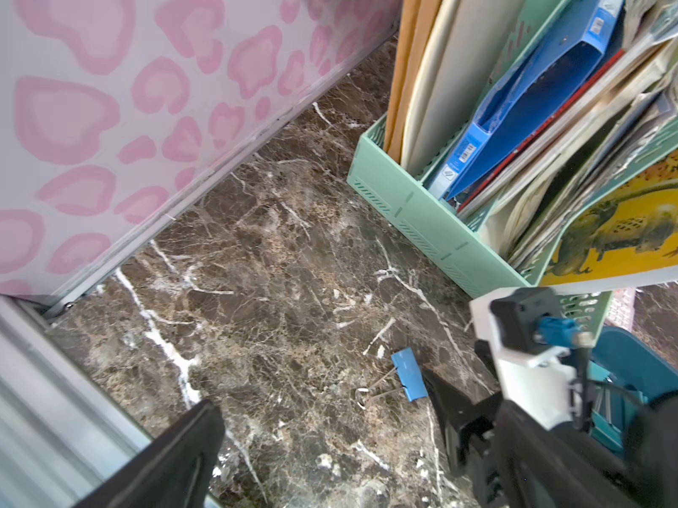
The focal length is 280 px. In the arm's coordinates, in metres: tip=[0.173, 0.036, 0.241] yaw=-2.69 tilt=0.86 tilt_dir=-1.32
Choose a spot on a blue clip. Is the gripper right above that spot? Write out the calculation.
Blue clip: at (403, 358)
Spot straight below the gripper: (307, 384)
Offset right in the picture: about 0.105 m
Offset up in the picture: about 0.025 m
Picture right, in the arm's axes = (cos(yaw), sin(yaw)) = (cos(-2.69), sin(-2.69)) = (-0.900, -0.436)
Picture up, in the arm's axes = (-sin(yaw), cos(yaw)) = (0.436, -0.900)
Move = offset right * picture right + offset up * picture up = 0.105 * (-0.900, -0.436) + 0.025 * (0.436, -0.900) = (-0.084, -0.068) m
Target = tip + move = (0.173, 0.036) + (-0.084, -0.068) = (0.089, -0.032) m
Length of the move = sqrt((-0.084)^2 + (-0.068)^2) = 0.108 m
Lined up (within 0.02 m)? 0.108 >= 0.02, so no
